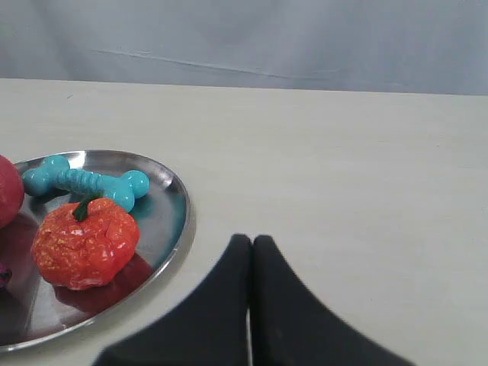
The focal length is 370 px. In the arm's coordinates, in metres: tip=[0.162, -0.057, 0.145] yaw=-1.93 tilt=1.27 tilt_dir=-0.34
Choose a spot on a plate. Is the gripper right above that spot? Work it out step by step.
Plate: at (171, 218)
Where the gripper would land: below the image
Offset right in the image ≈ -0.080 m
Offset up in the image ≈ 0.199 m
Image right, in the arm's axes = (cos(yaw), sin(yaw)) = (cos(-1.93), sin(-1.93)) = (-0.352, -0.936)
Image up, in the arm's axes = (-sin(yaw), cos(yaw)) = (0.936, -0.352)
Move = offset right * image right + offset up * image up = -0.080 * (-0.352, -0.936) + 0.199 * (0.936, -0.352) = (0.214, 0.005) m
New position = tip + move = (0.162, -0.057) + (0.214, 0.005) = (0.376, -0.052) m
Distance to move = sqrt(0.214^2 + 0.005^2) = 0.214 m
Lined up (within 0.02 m)? 0.214 >= 0.02, so no
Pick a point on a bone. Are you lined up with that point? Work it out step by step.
Bone: at (85, 183)
Where the gripper would land: below the image
Offset right in the image ≈ -0.174 m
Offset up in the image ≈ 0.235 m
Image right, in the arm's axes = (cos(yaw), sin(yaw)) = (cos(-1.93), sin(-1.93)) = (-0.352, -0.936)
Image up, in the arm's axes = (-sin(yaw), cos(yaw)) = (0.936, -0.352)
Move = offset right * image right + offset up * image up = -0.174 * (-0.352, -0.936) + 0.235 * (0.936, -0.352) = (0.281, 0.080) m
New position = tip + move = (0.162, -0.057) + (0.281, 0.080) = (0.443, 0.023) m
Distance to move = sqrt(0.281^2 + 0.080^2) = 0.292 m
Lined up (within 0.02 m)? 0.292 >= 0.02, so no
